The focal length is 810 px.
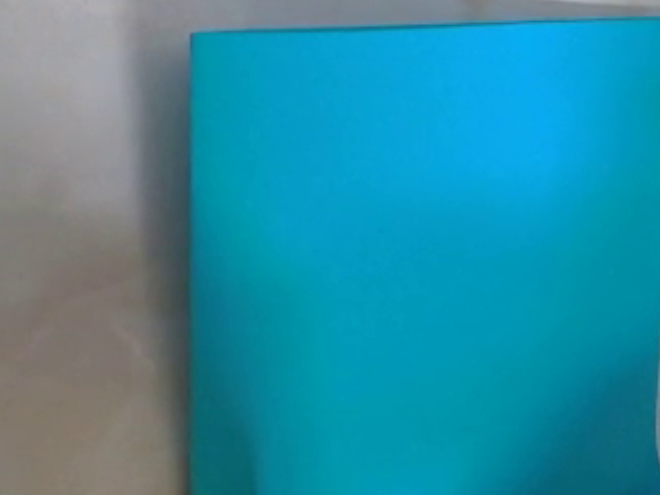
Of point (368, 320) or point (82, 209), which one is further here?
point (368, 320)

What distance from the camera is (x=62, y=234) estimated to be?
0.249ft

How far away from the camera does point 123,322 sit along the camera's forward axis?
0.08 meters

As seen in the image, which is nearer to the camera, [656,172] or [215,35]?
[215,35]

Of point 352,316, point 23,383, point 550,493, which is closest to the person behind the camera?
point 23,383

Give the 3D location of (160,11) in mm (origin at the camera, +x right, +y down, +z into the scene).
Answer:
(-17, -24, 80)

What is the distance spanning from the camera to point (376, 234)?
0.10 metres

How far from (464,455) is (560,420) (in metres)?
0.02

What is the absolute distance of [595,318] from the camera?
13.5cm

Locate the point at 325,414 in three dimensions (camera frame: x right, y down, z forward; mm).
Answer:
(-1, 21, 100)

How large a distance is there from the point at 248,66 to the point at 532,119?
0.157 ft

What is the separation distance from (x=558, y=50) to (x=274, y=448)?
0.225 ft

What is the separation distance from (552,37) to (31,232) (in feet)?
0.26

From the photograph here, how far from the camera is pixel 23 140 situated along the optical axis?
7.2 centimetres

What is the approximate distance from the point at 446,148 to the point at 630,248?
0.160ft

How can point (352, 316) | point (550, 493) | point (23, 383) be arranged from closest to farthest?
1. point (23, 383)
2. point (352, 316)
3. point (550, 493)

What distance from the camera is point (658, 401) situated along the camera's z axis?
0.508 feet

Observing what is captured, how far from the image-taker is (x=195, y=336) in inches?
3.41

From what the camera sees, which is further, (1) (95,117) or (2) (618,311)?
(2) (618,311)

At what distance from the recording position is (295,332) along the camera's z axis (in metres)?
0.10

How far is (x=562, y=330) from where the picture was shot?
130 mm

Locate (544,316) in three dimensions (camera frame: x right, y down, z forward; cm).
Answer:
(3.2, 1.1, 12.6)

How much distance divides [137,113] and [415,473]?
2.50 inches
